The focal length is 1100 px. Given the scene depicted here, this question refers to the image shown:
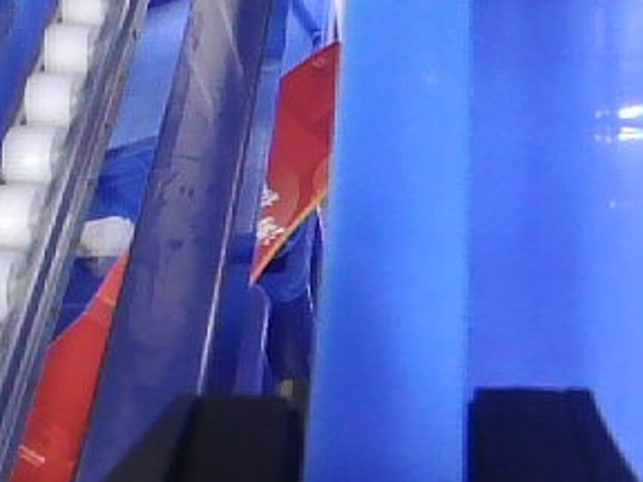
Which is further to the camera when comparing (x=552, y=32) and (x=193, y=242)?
(x=193, y=242)

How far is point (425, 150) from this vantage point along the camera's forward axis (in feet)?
0.44

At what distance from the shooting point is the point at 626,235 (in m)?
0.29

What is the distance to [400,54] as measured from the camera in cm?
14.7

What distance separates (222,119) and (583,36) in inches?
8.21

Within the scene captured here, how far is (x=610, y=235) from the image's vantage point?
0.29m

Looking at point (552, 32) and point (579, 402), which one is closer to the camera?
point (579, 402)

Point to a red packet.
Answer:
[300, 159]

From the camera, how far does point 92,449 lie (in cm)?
37.0

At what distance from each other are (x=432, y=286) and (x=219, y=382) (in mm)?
291

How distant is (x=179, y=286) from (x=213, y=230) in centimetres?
3.5

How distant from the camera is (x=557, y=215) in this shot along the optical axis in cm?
29.1

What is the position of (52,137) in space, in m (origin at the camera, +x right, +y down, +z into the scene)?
(-0.124, -0.048, 0.514)

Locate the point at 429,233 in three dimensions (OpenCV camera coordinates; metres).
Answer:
(0.012, -0.001, 0.127)

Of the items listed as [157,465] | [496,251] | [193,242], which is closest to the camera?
[157,465]

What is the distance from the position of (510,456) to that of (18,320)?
0.38 meters

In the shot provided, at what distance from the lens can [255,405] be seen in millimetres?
106

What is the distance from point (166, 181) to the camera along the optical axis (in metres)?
0.45
